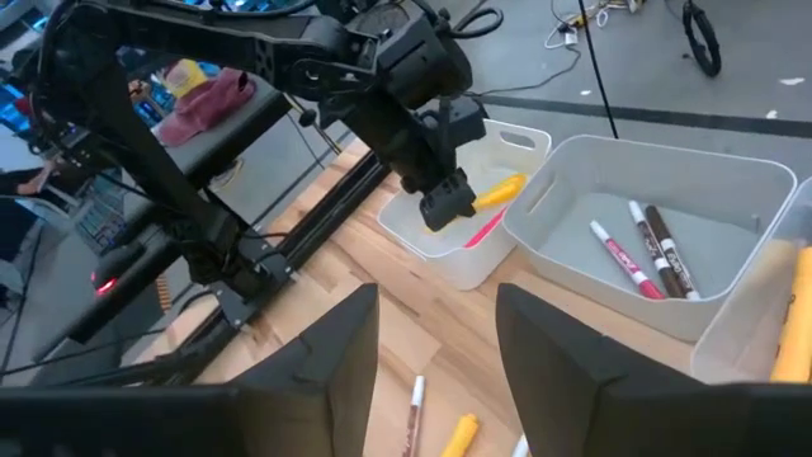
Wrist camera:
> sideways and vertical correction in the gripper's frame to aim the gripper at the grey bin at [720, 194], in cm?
Move the gripper 27 cm right and 4 cm down.
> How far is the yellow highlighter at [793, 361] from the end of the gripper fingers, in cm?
Something like 31 cm.
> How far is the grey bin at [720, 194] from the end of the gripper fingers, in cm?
Something like 37 cm.
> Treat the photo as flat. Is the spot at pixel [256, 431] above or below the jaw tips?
The spot at pixel [256, 431] appears below the jaw tips in the photo.
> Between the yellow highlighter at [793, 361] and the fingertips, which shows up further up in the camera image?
In the camera image, the fingertips appear further up.
